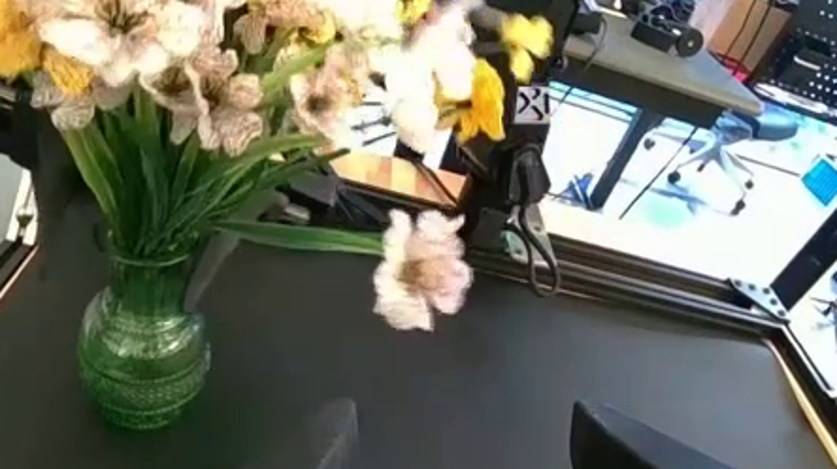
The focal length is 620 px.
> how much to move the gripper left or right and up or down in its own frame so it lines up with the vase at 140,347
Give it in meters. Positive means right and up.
-0.158, -0.069
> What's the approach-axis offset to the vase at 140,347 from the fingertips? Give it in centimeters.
19.5
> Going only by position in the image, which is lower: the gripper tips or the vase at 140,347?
the gripper tips
